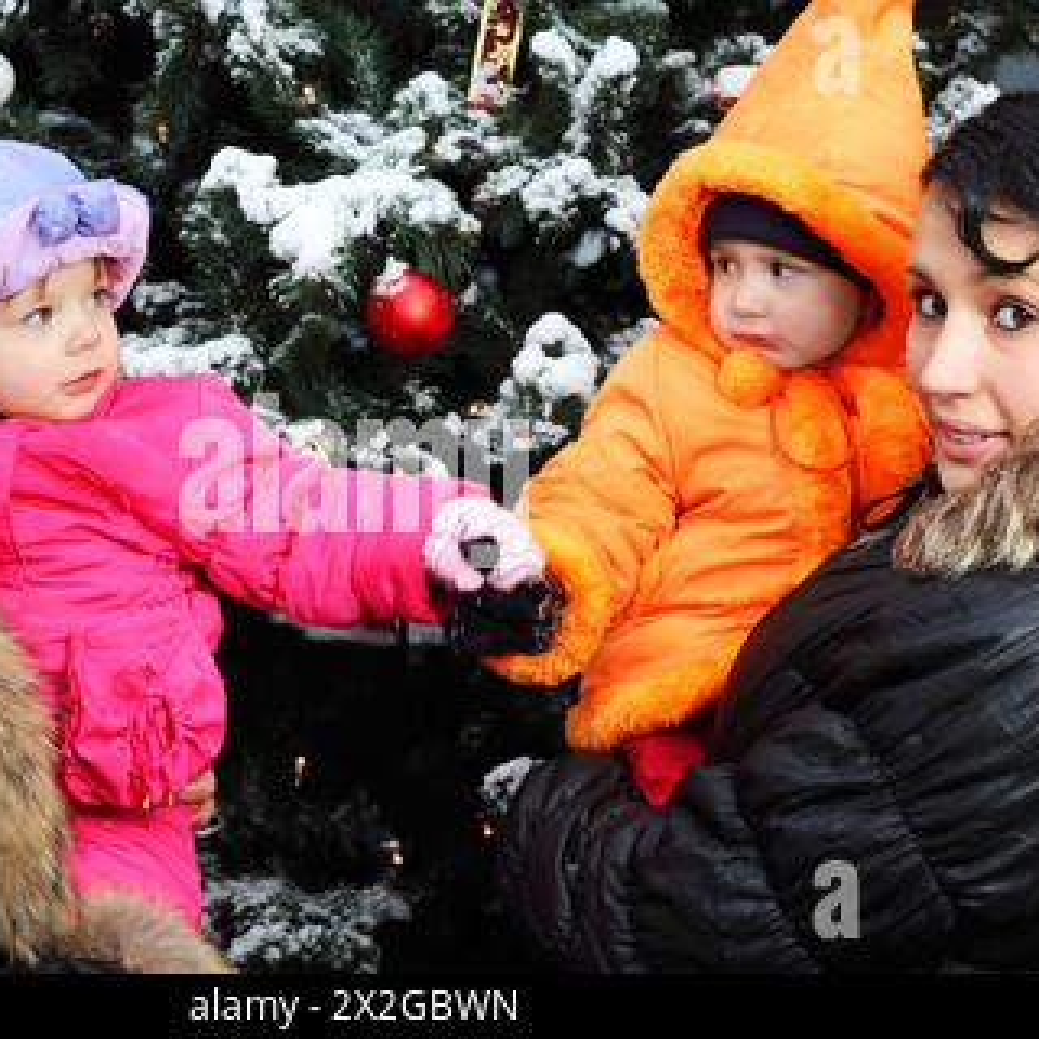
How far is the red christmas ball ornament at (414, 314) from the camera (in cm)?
245.7
